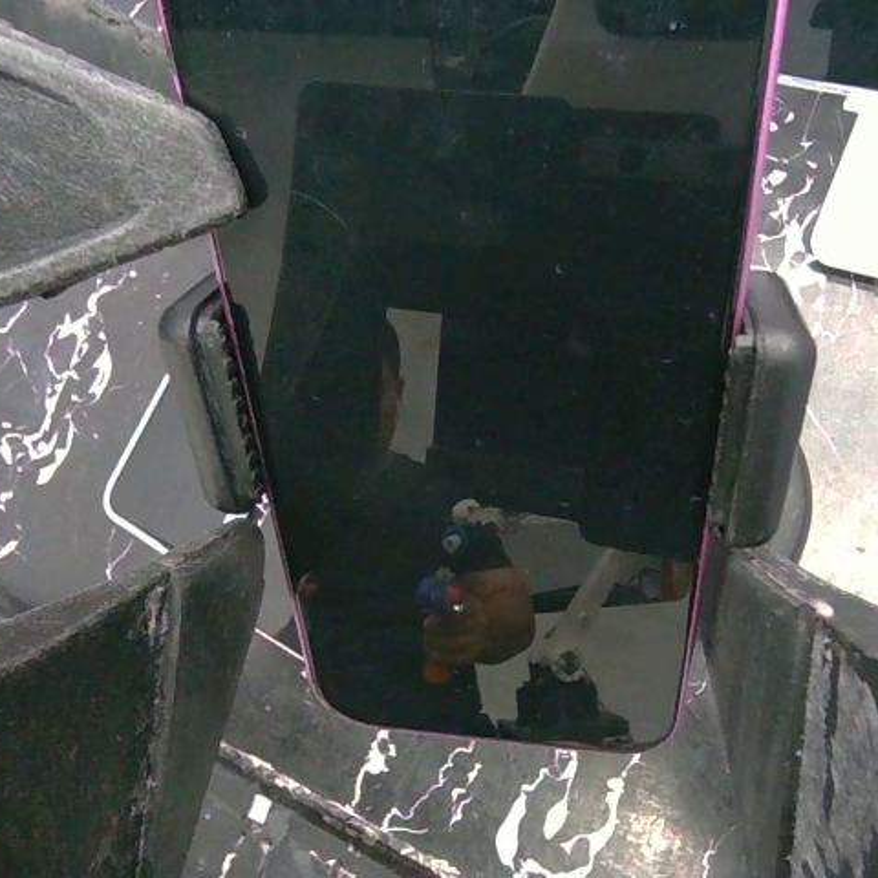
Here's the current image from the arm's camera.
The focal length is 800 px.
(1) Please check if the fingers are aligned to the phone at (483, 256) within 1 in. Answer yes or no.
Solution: No.
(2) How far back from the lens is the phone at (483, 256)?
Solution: 4.1 in.
